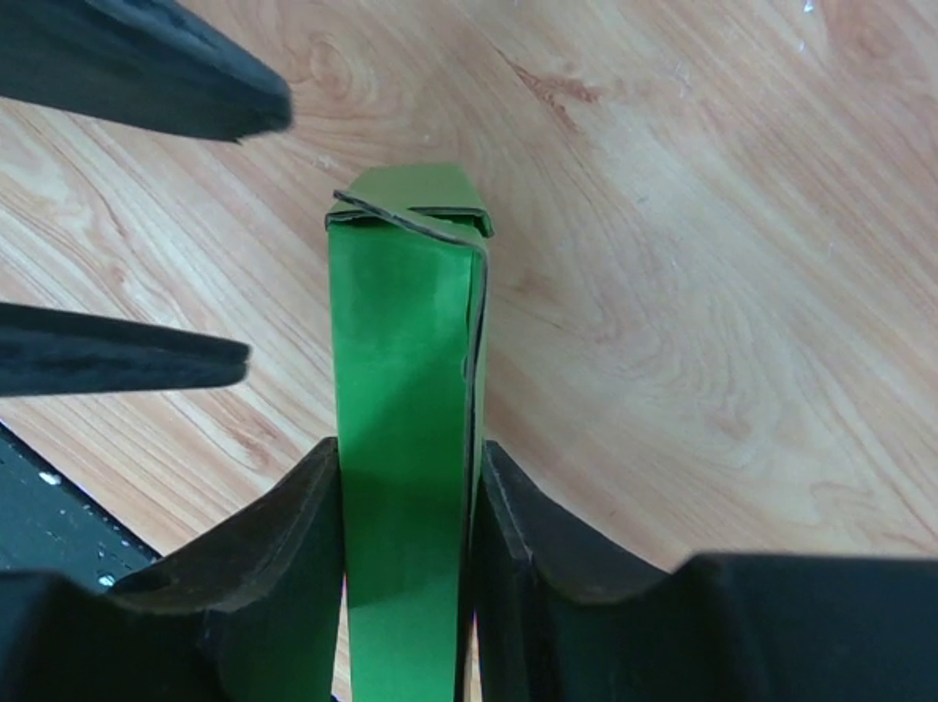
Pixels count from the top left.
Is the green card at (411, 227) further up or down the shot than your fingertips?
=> up
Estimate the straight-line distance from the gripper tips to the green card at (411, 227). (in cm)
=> 6.1 cm
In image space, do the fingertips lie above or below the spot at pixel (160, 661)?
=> above
